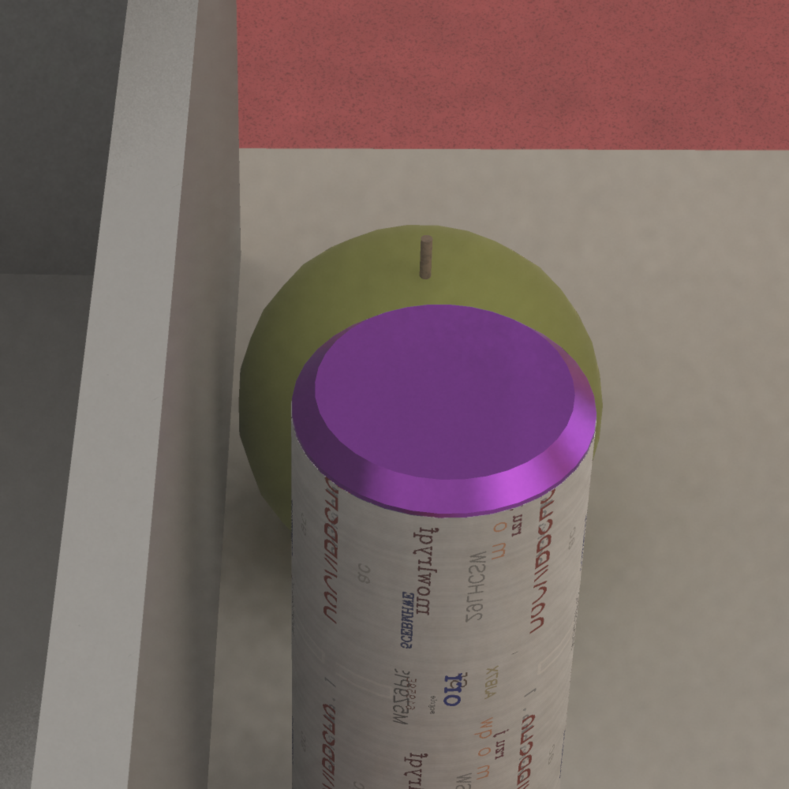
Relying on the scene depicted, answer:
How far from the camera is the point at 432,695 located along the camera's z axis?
491 mm

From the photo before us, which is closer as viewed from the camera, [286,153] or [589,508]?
[589,508]

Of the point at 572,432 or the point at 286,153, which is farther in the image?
the point at 286,153

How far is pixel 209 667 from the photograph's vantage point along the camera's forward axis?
1.912 feet

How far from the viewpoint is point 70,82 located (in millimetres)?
660

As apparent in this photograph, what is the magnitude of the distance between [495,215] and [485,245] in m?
0.122

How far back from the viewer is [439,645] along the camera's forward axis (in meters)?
0.482

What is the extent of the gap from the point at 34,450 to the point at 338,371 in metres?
0.189

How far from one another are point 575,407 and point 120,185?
0.087 meters

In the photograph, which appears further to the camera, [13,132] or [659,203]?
[659,203]

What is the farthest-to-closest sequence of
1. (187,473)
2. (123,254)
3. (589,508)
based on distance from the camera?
(589,508) > (187,473) > (123,254)

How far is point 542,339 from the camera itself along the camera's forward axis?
1.599ft

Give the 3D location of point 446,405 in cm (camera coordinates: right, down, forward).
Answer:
(0.9, 0.2, 47.4)

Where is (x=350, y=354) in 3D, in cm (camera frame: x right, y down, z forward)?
(-0.8, -0.7, 48.3)

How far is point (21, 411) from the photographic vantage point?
663 millimetres

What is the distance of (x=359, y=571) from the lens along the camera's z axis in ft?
1.561

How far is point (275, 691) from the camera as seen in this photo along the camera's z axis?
0.603m

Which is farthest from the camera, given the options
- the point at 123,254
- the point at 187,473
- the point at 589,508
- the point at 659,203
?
the point at 659,203

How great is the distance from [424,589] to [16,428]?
0.688 ft

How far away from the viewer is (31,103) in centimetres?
66.4

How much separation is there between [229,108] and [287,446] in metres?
0.088

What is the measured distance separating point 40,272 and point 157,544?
0.295 meters

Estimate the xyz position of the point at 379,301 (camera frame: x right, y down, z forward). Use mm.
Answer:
(-3, -20, 587)
